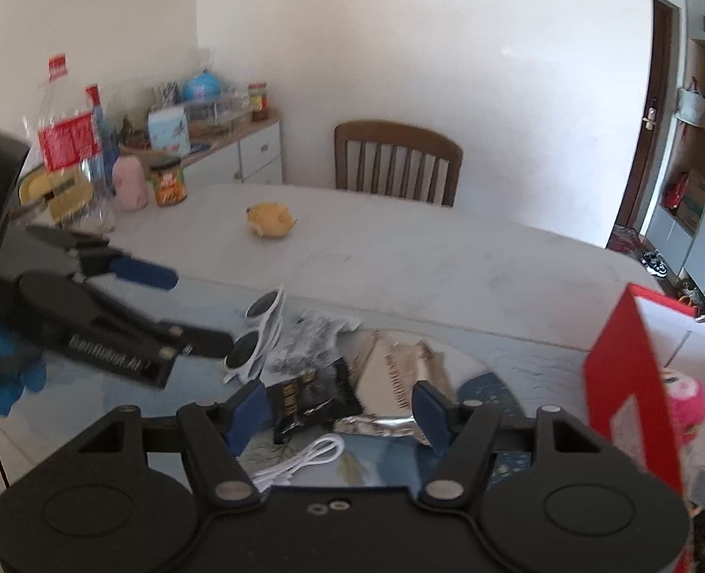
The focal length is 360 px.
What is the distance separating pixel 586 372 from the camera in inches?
11.83

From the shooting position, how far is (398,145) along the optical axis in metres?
1.08

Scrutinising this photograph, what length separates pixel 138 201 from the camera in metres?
0.58

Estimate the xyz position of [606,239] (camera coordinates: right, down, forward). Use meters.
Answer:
(0.987, -0.195, 1.121)

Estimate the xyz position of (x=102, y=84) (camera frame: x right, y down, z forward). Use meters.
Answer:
(-0.692, -0.581, 0.696)

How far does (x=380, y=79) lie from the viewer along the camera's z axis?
104.0 cm

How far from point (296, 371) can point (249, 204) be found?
1.262 ft

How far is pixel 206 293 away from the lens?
393 mm

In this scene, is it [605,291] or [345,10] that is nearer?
[605,291]

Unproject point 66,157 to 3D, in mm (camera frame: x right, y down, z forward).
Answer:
(-426, -202, 381)

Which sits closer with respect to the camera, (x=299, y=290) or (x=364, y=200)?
(x=299, y=290)

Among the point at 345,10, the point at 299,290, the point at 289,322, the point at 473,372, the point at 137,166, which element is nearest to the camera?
the point at 473,372

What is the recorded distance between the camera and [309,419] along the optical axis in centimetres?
24.4

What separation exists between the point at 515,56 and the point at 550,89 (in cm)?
15.5

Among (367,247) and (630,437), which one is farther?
(367,247)

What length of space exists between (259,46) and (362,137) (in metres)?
0.52

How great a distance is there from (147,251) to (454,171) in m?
0.84

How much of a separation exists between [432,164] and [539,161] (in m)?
0.39

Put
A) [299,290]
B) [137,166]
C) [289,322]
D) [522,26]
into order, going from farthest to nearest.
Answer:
1. [522,26]
2. [137,166]
3. [299,290]
4. [289,322]

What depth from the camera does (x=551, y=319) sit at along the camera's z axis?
37.2cm

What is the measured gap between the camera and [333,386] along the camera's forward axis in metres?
0.25

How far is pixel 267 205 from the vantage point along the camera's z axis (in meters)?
0.48

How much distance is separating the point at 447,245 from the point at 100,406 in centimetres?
46.8
